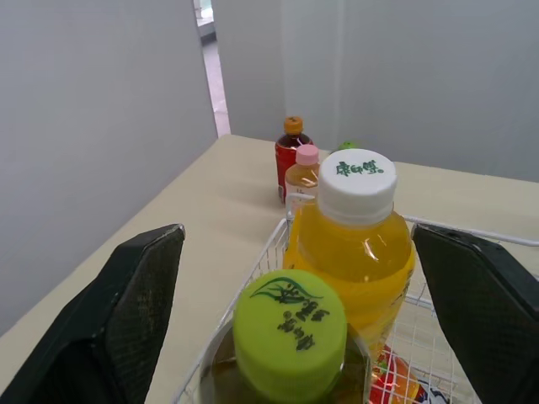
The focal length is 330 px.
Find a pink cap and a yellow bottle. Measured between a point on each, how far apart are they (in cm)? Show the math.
Pink cap: pixel (307, 151), depth ≈ 43.7 cm
Yellow bottle: pixel (349, 237), depth ≈ 12.7 cm
Difference across the image ≈ 8.2 cm
Depth difference = 43.7 - 12.7 = 31.0 cm
Total distance = sqrt(difference across the image^2 + depth difference^2) = sqrt(8.2^2 + 31.0^2) = 32.1 cm
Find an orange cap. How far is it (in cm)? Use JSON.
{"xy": [292, 122], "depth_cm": 50.1}
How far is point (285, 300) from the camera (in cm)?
7.8
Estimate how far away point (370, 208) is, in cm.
11.7
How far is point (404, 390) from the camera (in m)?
0.25
